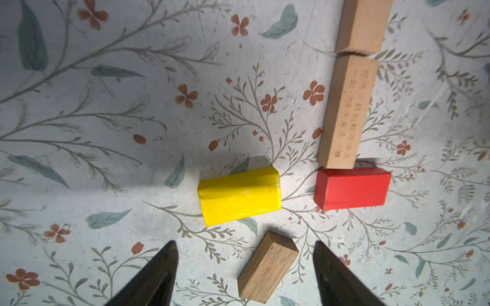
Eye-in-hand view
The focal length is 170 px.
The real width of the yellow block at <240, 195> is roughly 1.2in.
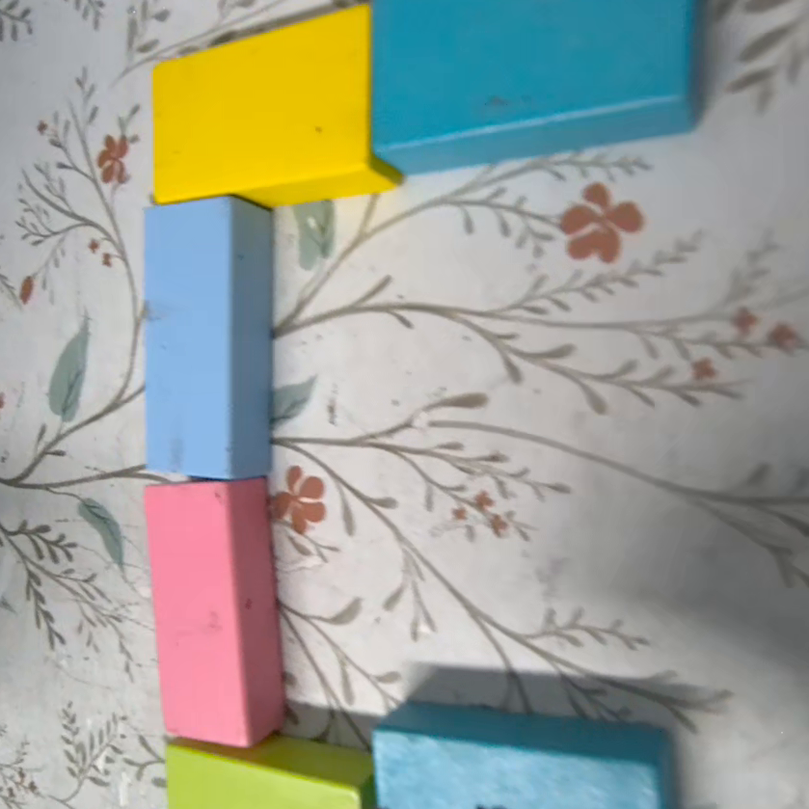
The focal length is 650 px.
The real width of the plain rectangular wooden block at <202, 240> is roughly 1.2in.
